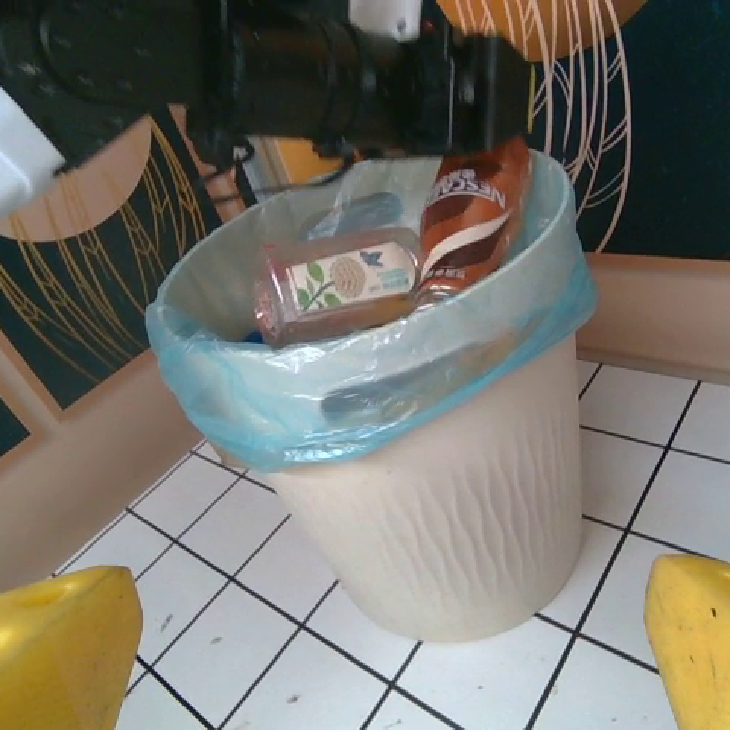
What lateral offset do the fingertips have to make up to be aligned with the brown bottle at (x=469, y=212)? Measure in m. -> right 0.048
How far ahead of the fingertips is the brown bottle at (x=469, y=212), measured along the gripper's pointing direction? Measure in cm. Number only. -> 26.5
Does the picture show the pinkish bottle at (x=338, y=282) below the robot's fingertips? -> No
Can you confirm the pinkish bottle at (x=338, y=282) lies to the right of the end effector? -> No
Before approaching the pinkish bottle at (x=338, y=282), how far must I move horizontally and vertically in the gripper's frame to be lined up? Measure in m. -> left 0.025, down 0.038
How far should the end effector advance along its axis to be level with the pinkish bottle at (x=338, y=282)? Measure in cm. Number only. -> 27.1
